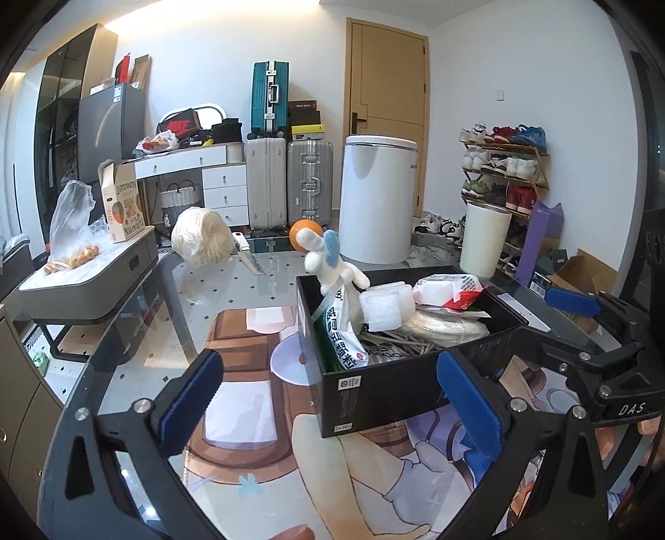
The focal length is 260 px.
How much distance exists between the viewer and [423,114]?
2178mm

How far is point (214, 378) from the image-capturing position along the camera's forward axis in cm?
9.3

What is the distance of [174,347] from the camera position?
23.4cm

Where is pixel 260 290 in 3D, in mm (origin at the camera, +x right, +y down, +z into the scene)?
(-101, 20, 353)

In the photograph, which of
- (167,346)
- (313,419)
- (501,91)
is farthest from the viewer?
(501,91)

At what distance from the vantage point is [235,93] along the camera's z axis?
5.623 feet

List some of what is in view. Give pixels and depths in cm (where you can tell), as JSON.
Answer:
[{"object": "cartoon-print mat", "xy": [248, 414], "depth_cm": 17.2}, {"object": "glass-topped bench", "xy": [248, 273]}, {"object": "blue ear", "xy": [332, 265], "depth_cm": 20.2}]

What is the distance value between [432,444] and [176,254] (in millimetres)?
535

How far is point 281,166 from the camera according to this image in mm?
1737

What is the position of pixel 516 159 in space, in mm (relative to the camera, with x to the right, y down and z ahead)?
(1139, -718, 1140)

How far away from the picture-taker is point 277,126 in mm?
1633

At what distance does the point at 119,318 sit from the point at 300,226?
0.34 metres

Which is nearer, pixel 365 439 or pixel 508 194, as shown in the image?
pixel 365 439

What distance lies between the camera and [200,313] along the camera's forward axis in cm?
29.4

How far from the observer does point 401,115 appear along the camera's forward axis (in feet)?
7.07

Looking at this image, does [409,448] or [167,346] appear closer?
[409,448]

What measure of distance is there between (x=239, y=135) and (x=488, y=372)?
6.722 feet

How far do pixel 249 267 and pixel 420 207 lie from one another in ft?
8.53
